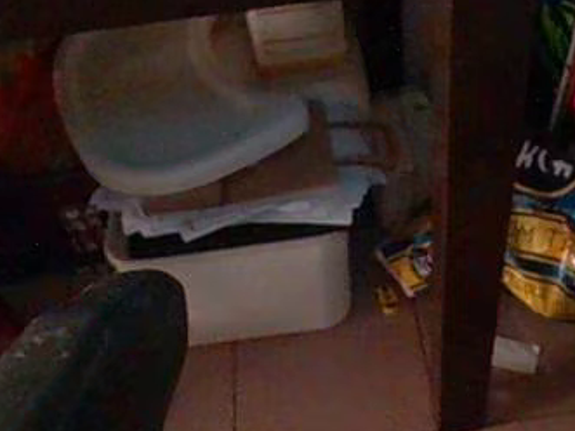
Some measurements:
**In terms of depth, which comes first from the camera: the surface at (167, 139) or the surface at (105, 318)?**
the surface at (105, 318)

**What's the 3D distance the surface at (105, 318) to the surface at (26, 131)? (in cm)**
around 106.2 centimetres

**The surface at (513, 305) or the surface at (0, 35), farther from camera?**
the surface at (513, 305)

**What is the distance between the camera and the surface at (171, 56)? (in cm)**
around 104.6 centimetres

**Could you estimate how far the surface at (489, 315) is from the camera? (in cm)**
around 71.8 centimetres

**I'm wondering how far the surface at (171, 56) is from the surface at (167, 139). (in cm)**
around 17.9 centimetres

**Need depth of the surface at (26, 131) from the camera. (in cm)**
around 107.2 centimetres

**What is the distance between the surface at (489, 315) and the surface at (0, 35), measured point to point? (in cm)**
around 50.8 centimetres

